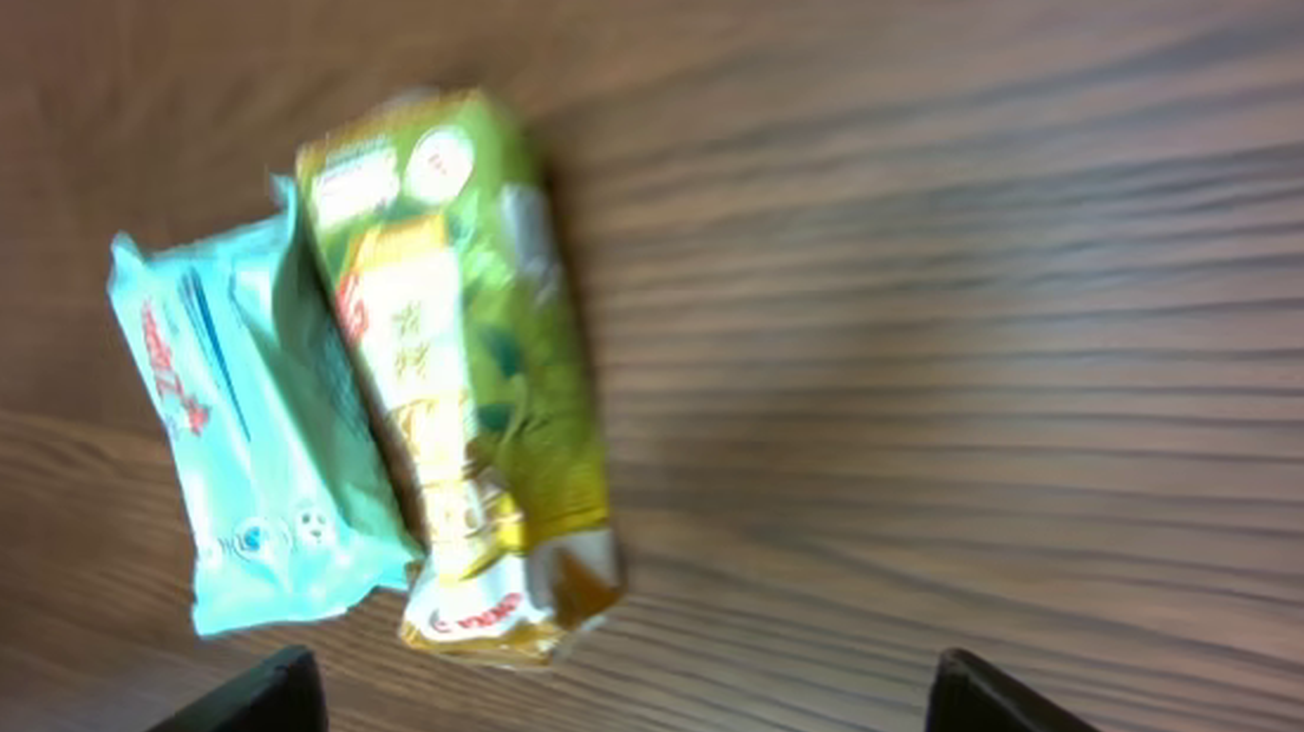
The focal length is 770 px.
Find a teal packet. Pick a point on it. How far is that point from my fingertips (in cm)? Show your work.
Where the fingertips would meet: at (619, 691), depth ≈ 9.5 cm
Teal packet: at (237, 350), depth ≈ 20.9 cm
Ahead = object depth - fingertip depth = 20.9 - 9.5 = 11.4 cm
Right of the fingertips ≈ -10.5 cm
Down from the fingertips ≈ -5.1 cm
Total distance = sqrt(ahead^2 + right^2 + down^2) = sqrt(11.4^2 + (-10.5)^2 + (-5.1)^2) = 16.3 cm
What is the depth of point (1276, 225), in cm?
15.5
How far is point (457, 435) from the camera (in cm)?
16.6
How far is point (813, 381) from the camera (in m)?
0.19
